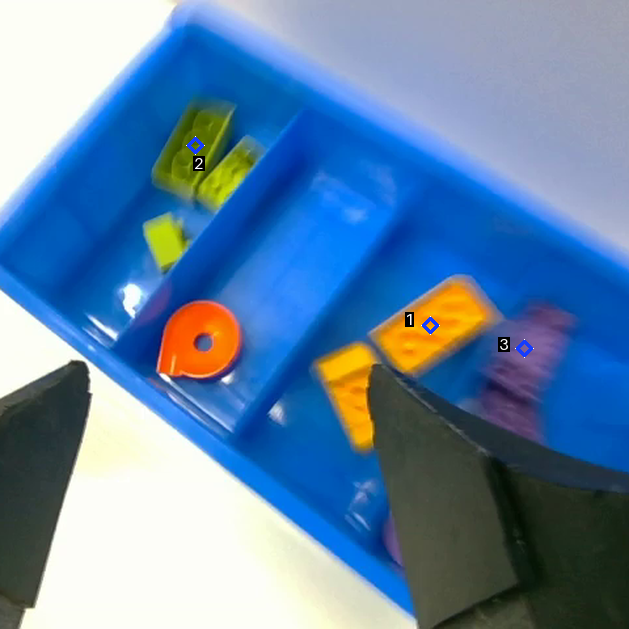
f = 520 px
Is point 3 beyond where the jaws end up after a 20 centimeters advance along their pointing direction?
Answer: No.
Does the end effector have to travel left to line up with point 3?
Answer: No.
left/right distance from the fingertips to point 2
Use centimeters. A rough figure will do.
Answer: 3 centimeters to the left.
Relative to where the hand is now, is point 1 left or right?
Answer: Right.
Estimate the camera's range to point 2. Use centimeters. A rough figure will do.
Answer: Approx. 33 centimeters.
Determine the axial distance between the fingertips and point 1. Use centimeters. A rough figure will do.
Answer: Approx. 10 centimeters.
